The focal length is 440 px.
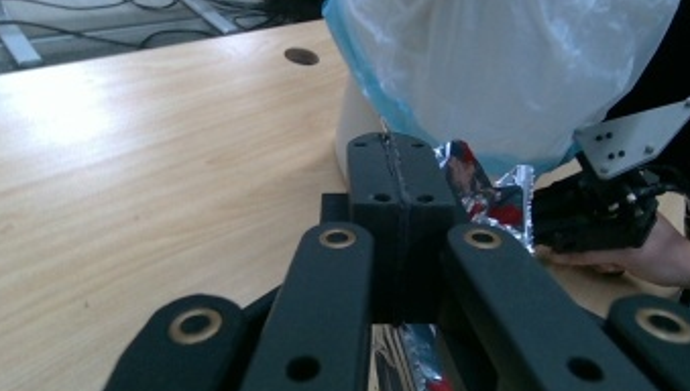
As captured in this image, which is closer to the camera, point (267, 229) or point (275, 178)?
point (267, 229)

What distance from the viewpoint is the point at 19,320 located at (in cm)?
27.4

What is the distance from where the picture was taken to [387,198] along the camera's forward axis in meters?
0.091

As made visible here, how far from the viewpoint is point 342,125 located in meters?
0.422

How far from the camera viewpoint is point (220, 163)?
0.412 metres

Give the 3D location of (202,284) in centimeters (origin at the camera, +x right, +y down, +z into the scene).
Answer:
(-10.2, 6.3, 32.0)

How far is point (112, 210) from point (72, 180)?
48 mm

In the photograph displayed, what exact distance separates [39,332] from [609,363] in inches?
12.40

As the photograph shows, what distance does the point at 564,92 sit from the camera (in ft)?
0.839

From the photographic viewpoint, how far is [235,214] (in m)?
0.373

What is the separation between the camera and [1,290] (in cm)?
28.5

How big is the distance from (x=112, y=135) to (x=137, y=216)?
0.106 meters

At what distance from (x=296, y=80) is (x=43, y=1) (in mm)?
1735

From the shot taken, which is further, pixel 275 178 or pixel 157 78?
pixel 157 78

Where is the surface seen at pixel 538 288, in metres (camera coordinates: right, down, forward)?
(0.028, 0.014, 0.065)

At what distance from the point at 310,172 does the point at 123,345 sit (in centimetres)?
22.0

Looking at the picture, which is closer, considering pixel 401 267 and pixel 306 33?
pixel 401 267

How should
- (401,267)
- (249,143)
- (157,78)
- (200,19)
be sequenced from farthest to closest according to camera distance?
(200,19) > (157,78) > (249,143) > (401,267)

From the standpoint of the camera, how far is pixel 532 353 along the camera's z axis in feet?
0.174

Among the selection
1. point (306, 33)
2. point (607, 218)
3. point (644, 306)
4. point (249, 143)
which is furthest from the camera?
point (306, 33)

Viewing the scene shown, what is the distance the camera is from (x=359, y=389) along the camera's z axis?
51 millimetres

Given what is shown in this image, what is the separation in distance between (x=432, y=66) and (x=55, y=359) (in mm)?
287

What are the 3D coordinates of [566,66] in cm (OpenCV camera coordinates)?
(12.6, -7.3, 24.3)
